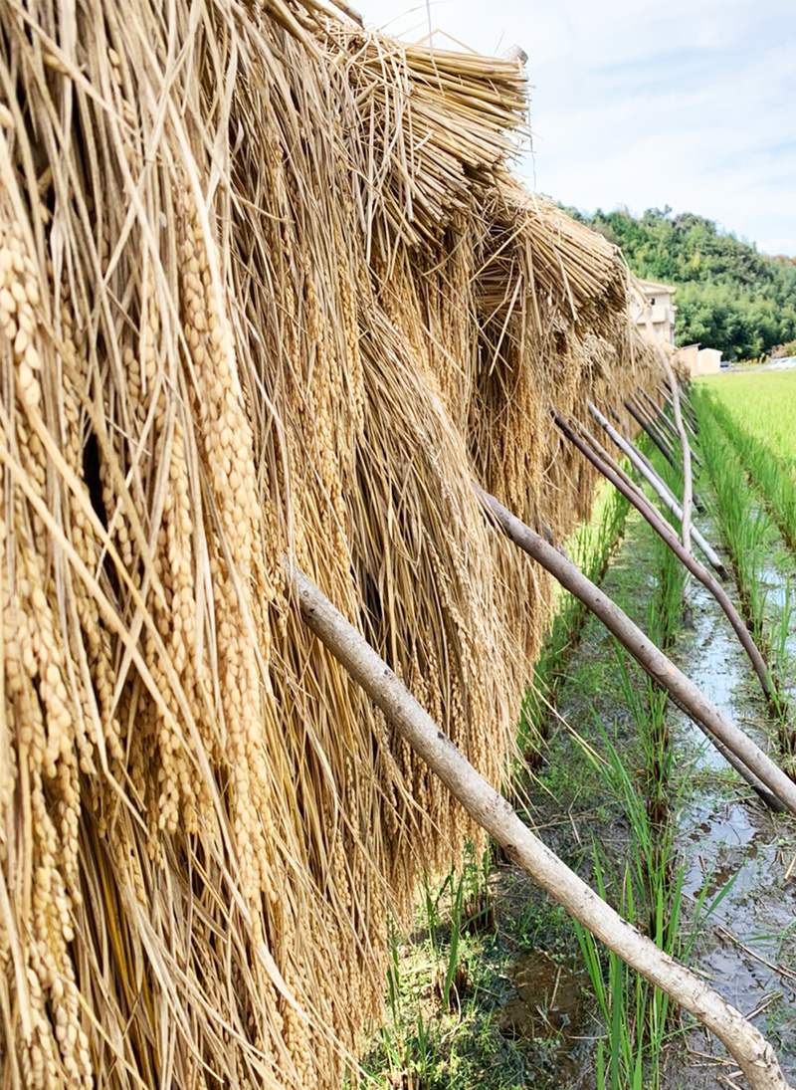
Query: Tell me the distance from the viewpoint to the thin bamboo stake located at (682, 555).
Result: Approximately 3.39 meters.
